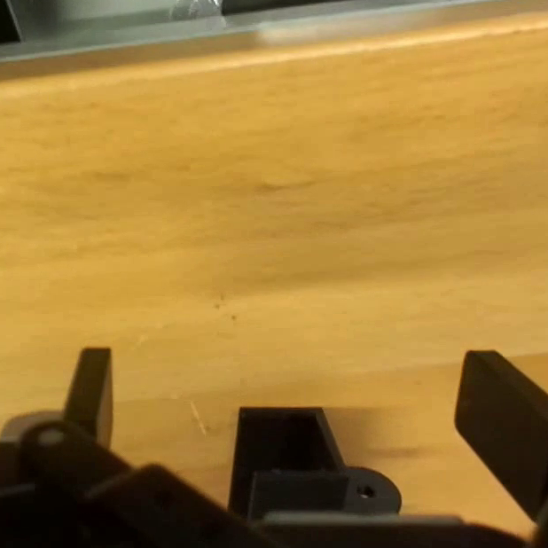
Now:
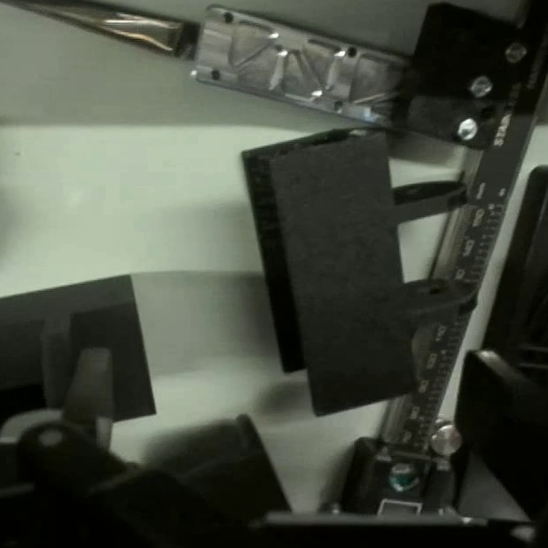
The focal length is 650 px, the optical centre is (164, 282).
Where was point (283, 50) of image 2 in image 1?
out of view
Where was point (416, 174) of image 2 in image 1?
out of view
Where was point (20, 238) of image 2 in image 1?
out of view
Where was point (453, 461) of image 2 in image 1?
out of view
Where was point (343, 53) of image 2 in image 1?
out of view
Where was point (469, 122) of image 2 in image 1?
out of view
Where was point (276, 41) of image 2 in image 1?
out of view
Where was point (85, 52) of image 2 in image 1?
out of view
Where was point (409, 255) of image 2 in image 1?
out of view
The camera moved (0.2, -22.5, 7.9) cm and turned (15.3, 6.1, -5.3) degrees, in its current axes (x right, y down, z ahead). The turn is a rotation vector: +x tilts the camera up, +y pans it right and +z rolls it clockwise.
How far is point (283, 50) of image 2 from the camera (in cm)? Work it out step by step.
Match in image 1: out of view, so can't triangulate
Estimated depth ~ 18.2 cm
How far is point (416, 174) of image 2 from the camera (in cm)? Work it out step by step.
Match in image 1: out of view, so can't triangulate
Estimated depth ~ 20.5 cm
